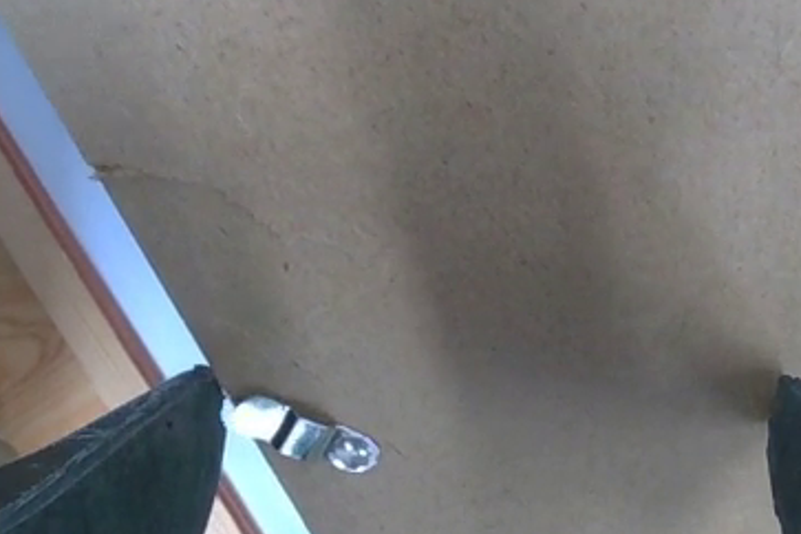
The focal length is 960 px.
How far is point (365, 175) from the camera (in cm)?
13.7
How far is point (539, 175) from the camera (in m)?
0.137
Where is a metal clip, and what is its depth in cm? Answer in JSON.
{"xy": [305, 440], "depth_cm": 15.1}
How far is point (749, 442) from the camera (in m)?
0.156
